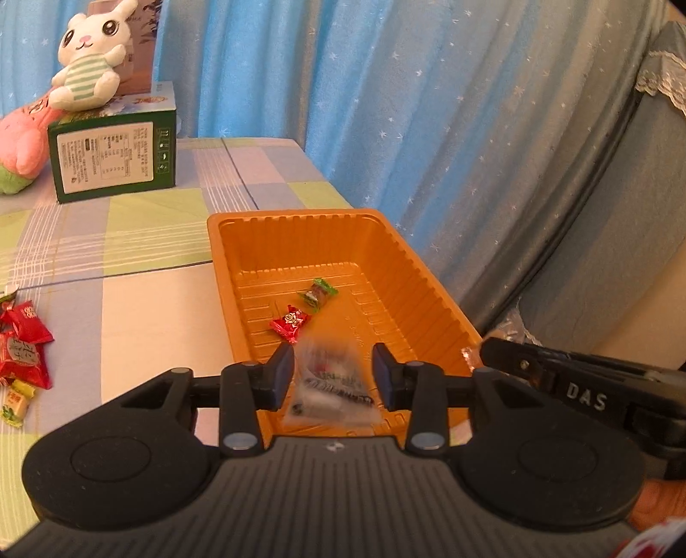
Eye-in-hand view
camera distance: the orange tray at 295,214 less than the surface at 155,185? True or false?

True.

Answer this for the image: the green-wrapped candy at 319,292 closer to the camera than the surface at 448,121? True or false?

True.

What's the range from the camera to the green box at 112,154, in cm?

Roughly 35.9 cm.

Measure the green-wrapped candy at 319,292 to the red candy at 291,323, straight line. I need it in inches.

About 2.3 in, straight-line.

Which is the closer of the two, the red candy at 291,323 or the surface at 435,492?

the surface at 435,492

